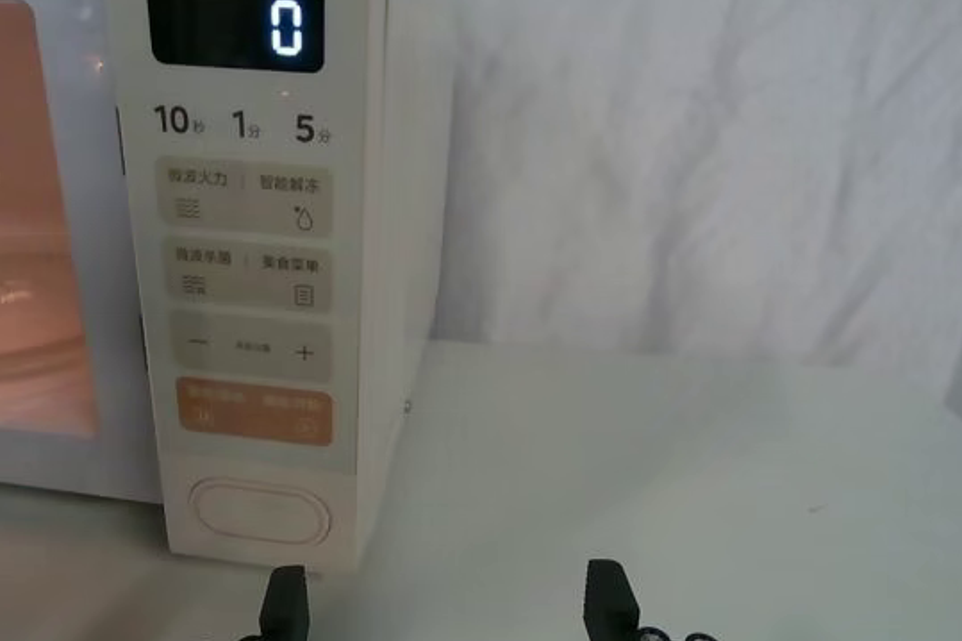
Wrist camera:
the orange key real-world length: 58 mm
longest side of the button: 58 mm
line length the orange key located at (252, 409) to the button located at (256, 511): 47 mm
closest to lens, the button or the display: the display
